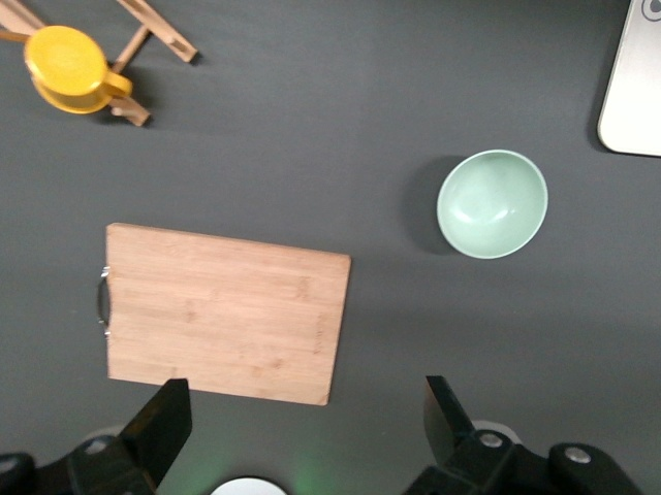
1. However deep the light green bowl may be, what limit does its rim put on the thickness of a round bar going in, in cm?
Approximately 12.3 centimetres
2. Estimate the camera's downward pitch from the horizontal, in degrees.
Approximately 76 deg
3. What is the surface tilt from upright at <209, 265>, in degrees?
Approximately 90 deg
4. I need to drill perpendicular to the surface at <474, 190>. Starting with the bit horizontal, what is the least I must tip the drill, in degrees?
Approximately 89 deg
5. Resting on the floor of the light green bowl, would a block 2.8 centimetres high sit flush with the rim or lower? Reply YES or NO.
YES
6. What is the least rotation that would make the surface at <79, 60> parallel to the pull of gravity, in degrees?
Approximately 63 deg
